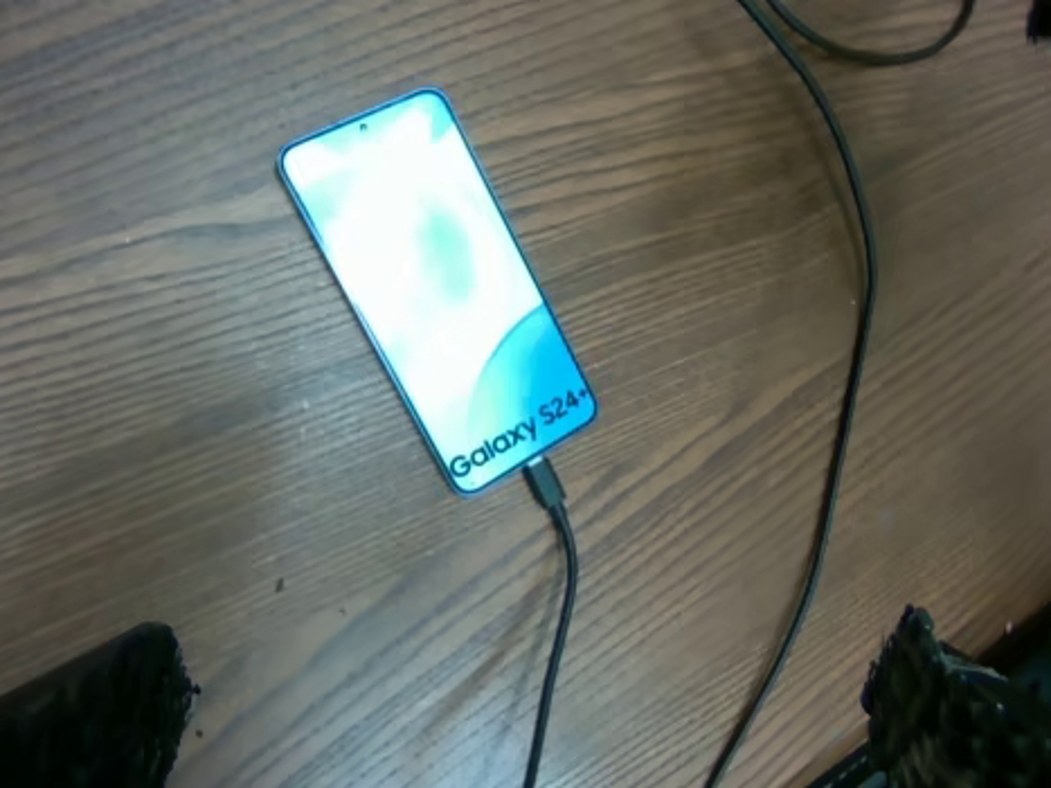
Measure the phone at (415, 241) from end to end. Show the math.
Actual span ≈ 15.5 cm
Opposite edges: (354, 117), (525, 460)
Span in the image = √((525 − 354)² + (460 − 117)²) = 383 px
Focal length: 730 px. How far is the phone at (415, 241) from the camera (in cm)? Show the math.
Depth = focal length × actual span ÷ span in the image = 730 × 15.5 ÷ 383 = 29.5 cm
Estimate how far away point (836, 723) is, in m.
0.393
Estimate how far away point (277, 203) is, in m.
0.286
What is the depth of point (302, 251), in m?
0.290
